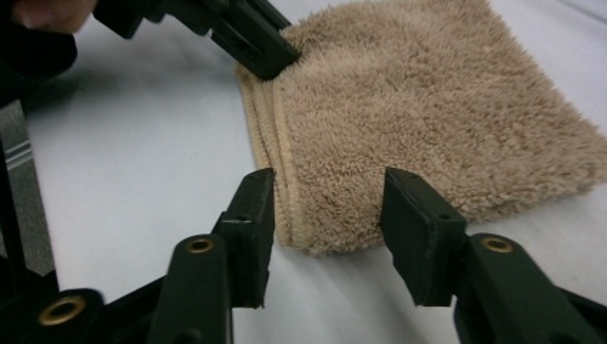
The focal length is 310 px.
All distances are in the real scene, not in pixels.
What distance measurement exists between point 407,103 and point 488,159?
4.0 centimetres

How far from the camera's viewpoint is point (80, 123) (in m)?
0.17

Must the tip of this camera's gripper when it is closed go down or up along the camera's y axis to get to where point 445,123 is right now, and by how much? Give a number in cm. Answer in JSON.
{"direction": "up", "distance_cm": 2.7}

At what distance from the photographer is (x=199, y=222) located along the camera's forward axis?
137mm

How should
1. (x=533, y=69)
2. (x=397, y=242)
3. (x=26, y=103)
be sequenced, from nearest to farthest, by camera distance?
(x=397, y=242) < (x=533, y=69) < (x=26, y=103)

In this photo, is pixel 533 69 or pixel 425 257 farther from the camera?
pixel 533 69

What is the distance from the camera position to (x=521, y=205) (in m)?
0.12

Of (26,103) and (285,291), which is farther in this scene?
(26,103)

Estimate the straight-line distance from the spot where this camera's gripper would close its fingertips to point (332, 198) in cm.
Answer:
0.9

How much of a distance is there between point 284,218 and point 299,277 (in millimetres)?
25

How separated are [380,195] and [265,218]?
0.129 ft

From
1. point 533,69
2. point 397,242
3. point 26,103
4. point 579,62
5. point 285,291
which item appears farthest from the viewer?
point 26,103

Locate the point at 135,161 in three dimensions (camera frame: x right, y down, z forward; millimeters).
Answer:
(-85, -5, 158)

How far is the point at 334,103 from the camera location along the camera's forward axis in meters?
0.14

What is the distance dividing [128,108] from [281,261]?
0.420 ft

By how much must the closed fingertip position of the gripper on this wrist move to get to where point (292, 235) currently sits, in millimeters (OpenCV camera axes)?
(-13, 18, 7)

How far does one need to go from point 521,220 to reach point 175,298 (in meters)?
0.13

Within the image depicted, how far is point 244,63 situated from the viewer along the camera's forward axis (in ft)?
0.51

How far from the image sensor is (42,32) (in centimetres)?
16.1

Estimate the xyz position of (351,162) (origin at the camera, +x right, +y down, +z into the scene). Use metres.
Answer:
(0.019, -0.004, 0.124)

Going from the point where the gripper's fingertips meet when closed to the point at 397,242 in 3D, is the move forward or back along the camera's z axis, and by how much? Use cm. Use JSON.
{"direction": "back", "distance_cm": 2.7}

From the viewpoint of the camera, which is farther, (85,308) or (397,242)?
(397,242)

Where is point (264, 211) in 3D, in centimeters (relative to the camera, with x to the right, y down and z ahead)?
(-1.0, 1.0, 7.9)

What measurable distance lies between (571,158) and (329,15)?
123 mm

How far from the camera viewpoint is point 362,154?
0.416 ft

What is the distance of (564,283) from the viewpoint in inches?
4.35

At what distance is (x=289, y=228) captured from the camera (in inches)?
4.76
